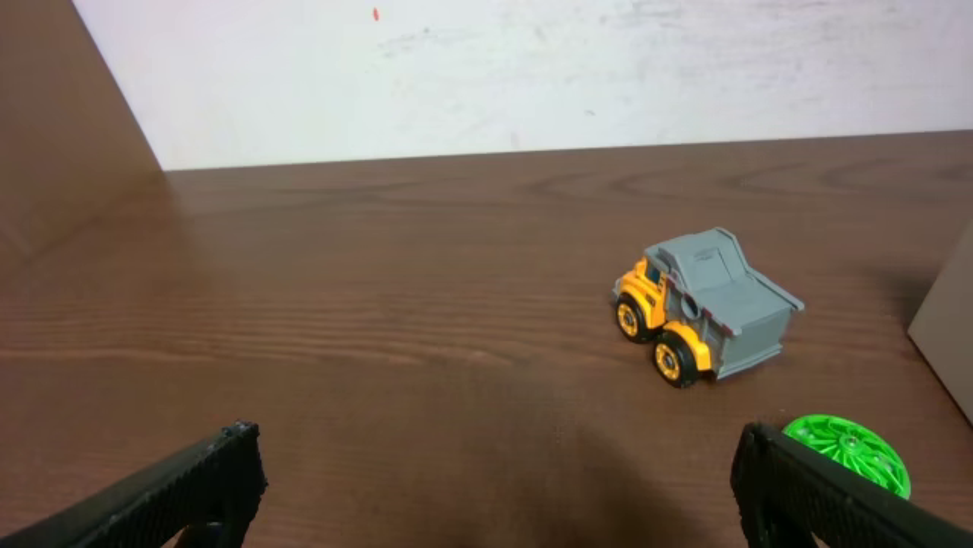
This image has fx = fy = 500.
Would the gripper have to move left or right to meet the green disc?
right
How far away is the truck from the hand's fingertips?
around 8.1 inches
Report the distance the green disc lies ahead of the fingertips along the gripper's heading.
around 4.1 inches
